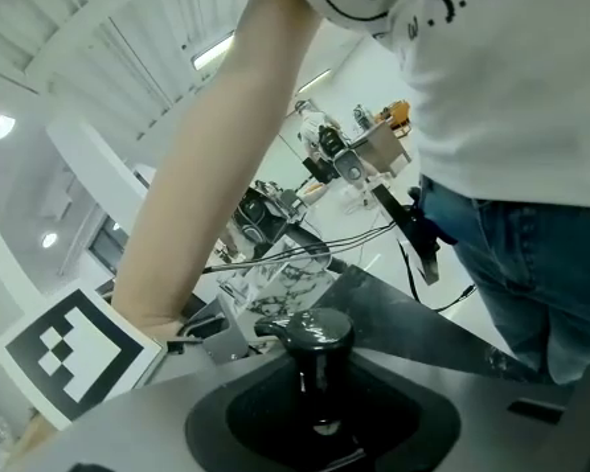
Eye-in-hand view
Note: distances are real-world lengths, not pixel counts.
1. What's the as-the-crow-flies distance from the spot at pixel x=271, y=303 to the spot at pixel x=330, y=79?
5.62 metres
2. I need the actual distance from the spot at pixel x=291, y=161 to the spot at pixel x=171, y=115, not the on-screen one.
3.43 metres
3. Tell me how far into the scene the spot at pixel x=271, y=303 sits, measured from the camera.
0.77 metres
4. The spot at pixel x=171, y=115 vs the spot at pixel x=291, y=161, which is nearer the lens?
the spot at pixel x=171, y=115
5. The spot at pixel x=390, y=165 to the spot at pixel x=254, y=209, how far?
2.18 metres
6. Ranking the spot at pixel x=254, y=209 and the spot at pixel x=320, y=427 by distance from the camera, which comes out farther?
the spot at pixel x=254, y=209
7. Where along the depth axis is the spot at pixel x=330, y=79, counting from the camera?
4.34 metres
